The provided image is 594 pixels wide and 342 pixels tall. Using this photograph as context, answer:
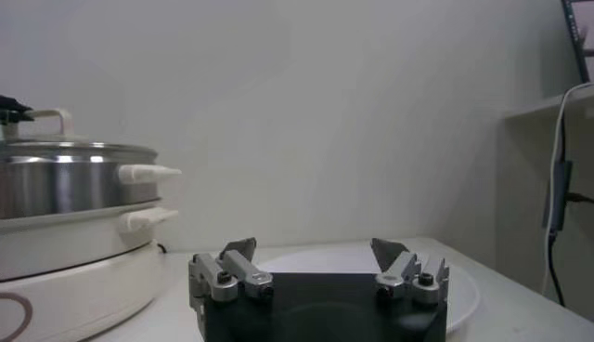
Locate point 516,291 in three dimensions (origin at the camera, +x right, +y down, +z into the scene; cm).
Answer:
(29.1, 16.0, 40.6)

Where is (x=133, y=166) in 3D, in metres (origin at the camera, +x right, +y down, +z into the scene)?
(-0.206, -0.007, 0.373)

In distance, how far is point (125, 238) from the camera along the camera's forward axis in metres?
0.376

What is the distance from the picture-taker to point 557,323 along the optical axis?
32.2cm

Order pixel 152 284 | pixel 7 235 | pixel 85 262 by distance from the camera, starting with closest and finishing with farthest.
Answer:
pixel 7 235
pixel 85 262
pixel 152 284

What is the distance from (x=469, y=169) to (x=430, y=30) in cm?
35.5

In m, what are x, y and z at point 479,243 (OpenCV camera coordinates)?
(0.449, 0.179, 0.757)

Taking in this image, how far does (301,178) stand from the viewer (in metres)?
0.740

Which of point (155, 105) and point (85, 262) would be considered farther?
point (155, 105)

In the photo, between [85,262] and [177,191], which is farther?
[177,191]

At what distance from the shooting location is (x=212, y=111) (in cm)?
73.1

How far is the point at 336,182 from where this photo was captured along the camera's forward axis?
742 mm

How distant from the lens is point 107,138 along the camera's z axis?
73.1cm

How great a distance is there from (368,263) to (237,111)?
0.454 meters

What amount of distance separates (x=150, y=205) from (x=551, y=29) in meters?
0.977

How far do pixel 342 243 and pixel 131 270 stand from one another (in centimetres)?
47.0

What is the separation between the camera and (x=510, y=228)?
2.485ft

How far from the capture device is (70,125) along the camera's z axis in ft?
1.388

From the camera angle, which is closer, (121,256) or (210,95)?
(121,256)

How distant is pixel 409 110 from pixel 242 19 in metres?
0.459

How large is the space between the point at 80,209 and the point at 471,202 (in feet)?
2.598

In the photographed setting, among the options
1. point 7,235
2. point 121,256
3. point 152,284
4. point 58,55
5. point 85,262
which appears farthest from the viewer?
point 58,55

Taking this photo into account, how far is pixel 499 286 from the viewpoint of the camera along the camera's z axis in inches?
16.80
